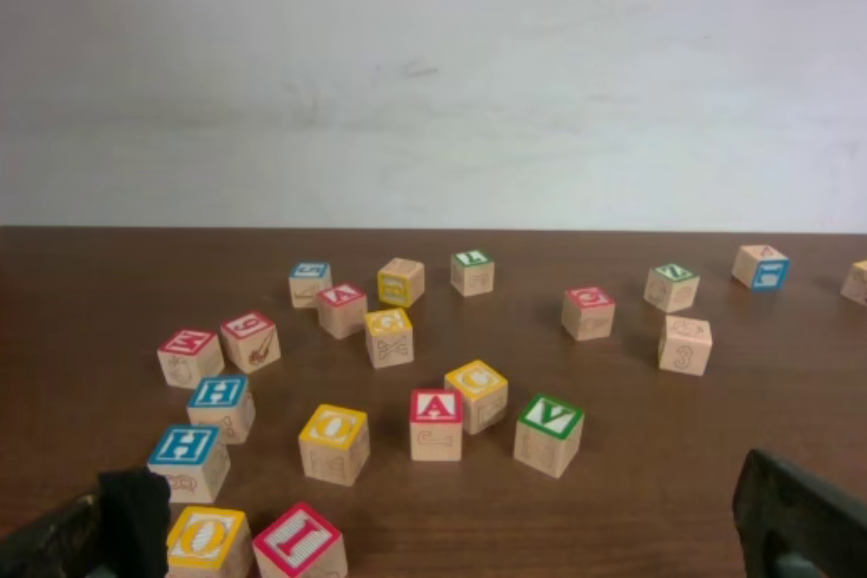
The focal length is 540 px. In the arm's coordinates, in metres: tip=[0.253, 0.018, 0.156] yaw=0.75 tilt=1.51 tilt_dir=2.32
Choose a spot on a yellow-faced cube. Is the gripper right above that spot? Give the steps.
Yellow-faced cube: pixel (336, 443)
Where the gripper would land: below the image
Offset right in the image ~ -0.054 m
Offset up in the image ~ 0.150 m
Image right, in the arm's axes = (cos(yaw), sin(yaw)) = (cos(0.75), sin(0.75)) = (0.732, 0.682)
Image up, in the arm's axes = (-sin(yaw), cos(yaw)) = (-0.682, 0.732)
Move = offset right * image right + offset up * image up = -0.054 * (0.732, 0.682) + 0.150 * (-0.682, 0.732) = (-0.142, 0.073) m
Goal = tip + move = (0.253, 0.018) + (-0.142, 0.073) = (0.111, 0.091) m
Distance to move = sqrt((-0.142)**2 + 0.073**2) = 0.160 m
Lined up (within 0.02 m)? 0.160 >= 0.02, so no
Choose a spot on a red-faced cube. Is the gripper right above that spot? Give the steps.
Red-faced cube: pixel (191, 353)
Where the gripper would land: below the image
Offset right in the image ~ -0.168 m
Offset up in the image ~ 0.235 m
Image right, in the arm's axes = (cos(yaw), sin(yaw)) = (cos(0.75), sin(0.75)) = (0.732, 0.682)
Image up, in the arm's axes = (-sin(yaw), cos(yaw)) = (-0.682, 0.732)
Move = offset right * image right + offset up * image up = -0.168 * (0.732, 0.682) + 0.235 * (-0.682, 0.732) = (-0.283, 0.057) m
Goal = tip + move = (0.253, 0.018) + (-0.283, 0.057) = (-0.030, 0.075) m
Distance to move = sqrt((-0.283)**2 + 0.057**2) = 0.289 m
Lined up (within 0.02 m)? 0.289 >= 0.02, so no
